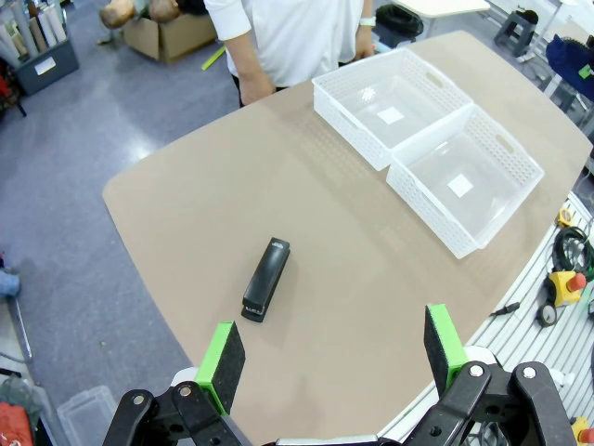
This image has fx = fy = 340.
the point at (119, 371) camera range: 1.2 meters.
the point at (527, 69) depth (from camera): 2.5 meters.
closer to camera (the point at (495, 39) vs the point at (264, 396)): The point at (264, 396).
